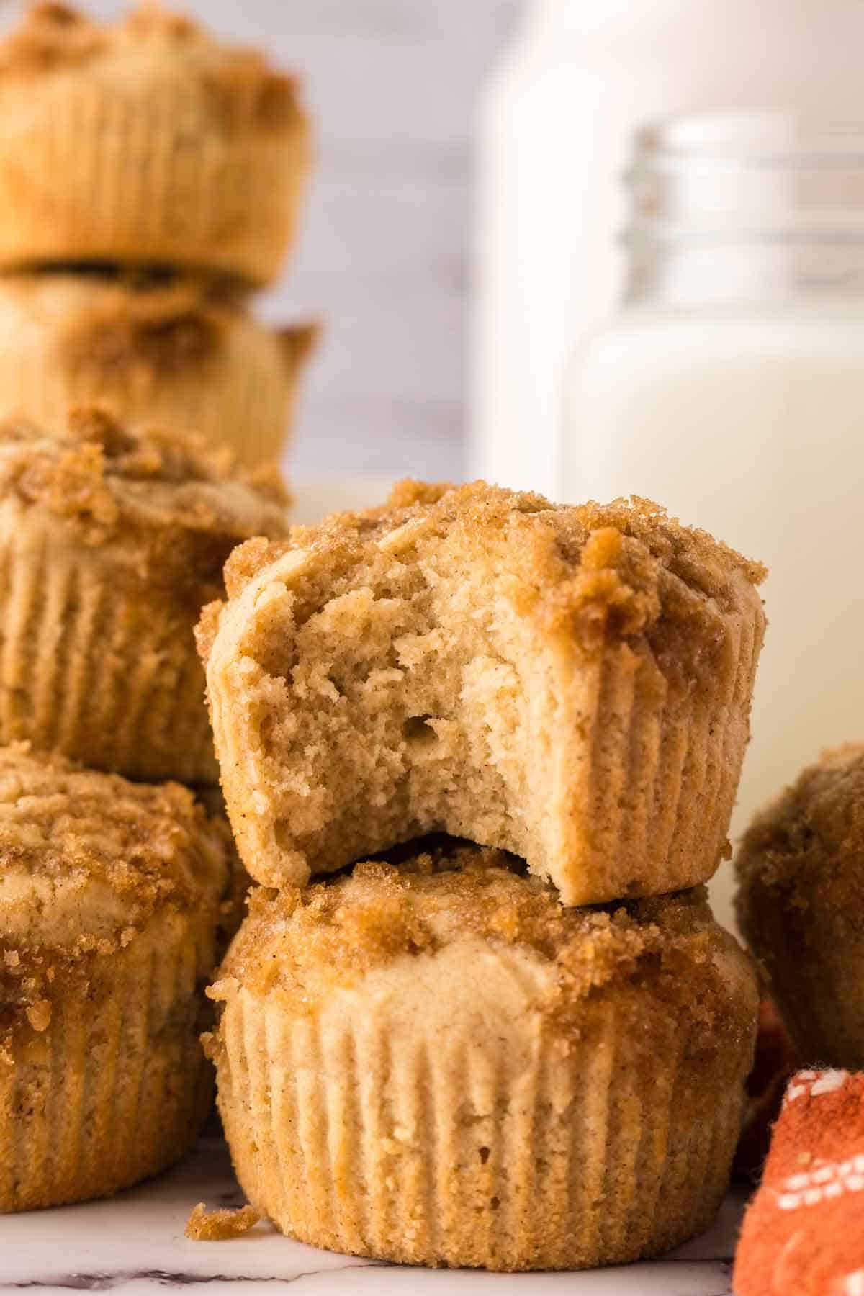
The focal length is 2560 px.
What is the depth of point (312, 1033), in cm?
31.7
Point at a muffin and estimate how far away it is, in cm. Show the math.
Position in the image: (487, 688)
Opposite edges: (207, 680), (752, 688)
Apparent size = √((752 − 207)² + (688 − 680)²) = 545 px
Real size ≈ 6.8 cm
Depth = focal length × real size / apparent size = 2560 × 6.8 / 545 = 31.9 cm
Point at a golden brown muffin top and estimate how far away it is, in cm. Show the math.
Position in the image: (536, 555)
Opposite edges: (237, 551), (762, 578)
Apparent size = √((762 − 237)² + (578 − 551)²) = 526 px
Real size ≈ 6.5 cm
Depth = focal length × real size / apparent size = 2560 × 6.5 / 526 = 31.6 cm
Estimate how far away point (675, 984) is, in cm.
31.8
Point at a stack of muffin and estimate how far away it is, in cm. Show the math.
Position in the image: (509, 924)
Opposite edges: (477, 484), (489, 1268)
Apparent size = √((489 − 477)² + (1268 − 484)²) = 784 px
Real size ≈ 9.8 cm
Depth = focal length × real size / apparent size = 2560 × 9.8 / 784 = 32.0 cm
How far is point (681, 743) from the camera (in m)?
0.316
